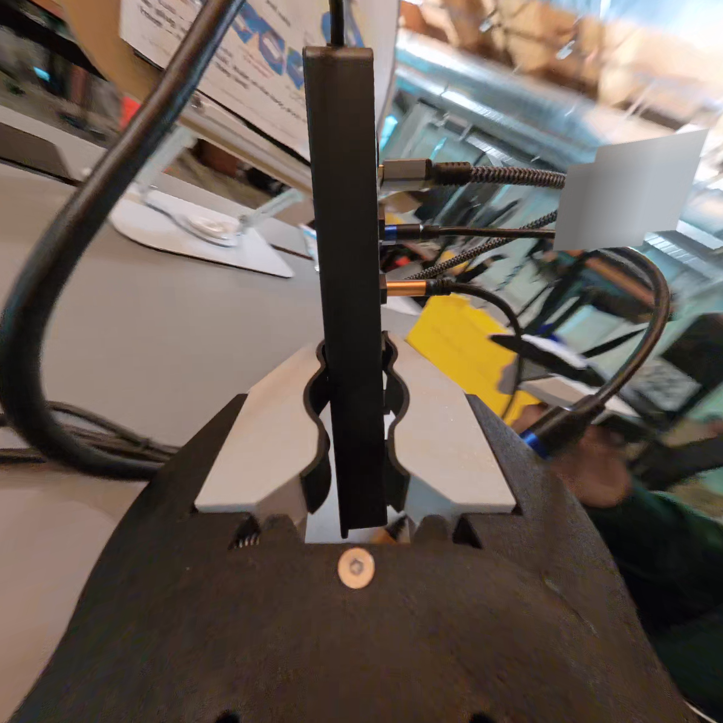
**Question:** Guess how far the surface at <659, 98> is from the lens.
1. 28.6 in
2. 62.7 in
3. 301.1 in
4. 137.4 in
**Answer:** 4.

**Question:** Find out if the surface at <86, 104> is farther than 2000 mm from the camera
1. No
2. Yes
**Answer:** 2.

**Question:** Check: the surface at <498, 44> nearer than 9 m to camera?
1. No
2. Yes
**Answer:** 2.

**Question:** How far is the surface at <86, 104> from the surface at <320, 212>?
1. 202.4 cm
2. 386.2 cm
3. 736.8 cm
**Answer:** 2.

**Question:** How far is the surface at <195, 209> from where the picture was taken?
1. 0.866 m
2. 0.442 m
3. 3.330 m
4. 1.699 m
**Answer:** 2.

